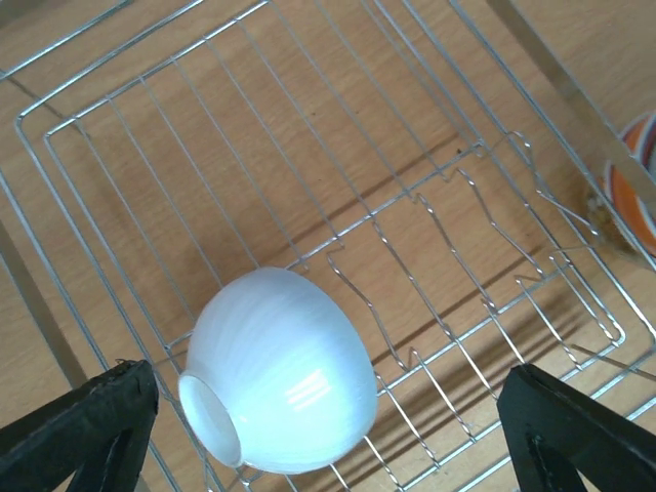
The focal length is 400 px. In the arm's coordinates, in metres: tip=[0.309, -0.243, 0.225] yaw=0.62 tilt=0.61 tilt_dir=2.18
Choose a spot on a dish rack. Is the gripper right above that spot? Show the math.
Dish rack: at (363, 159)
Going straight down, the gripper lands at: (327, 344)
Gap right in the picture ≈ 0.029 m
Gap up in the picture ≈ 0.137 m
Picture right, in the arm's axes = (cos(yaw), sin(yaw)) = (cos(0.62), sin(0.62)) = (0.814, 0.581)
Picture up, in the arm's axes = (-sin(yaw), cos(yaw)) = (-0.581, 0.814)
Move = gap right × picture right + gap up × picture up = 0.029 × (0.814, 0.581) + 0.137 × (-0.581, 0.814) = (-0.056, 0.128) m
Goal = tip + move = (0.309, -0.243) + (-0.056, 0.128) = (0.253, -0.115) m
Length of the move = √((-0.056)² + 0.128²) = 0.140 m
Lined up (within 0.02 m)? 0.140 ≥ 0.02, so no
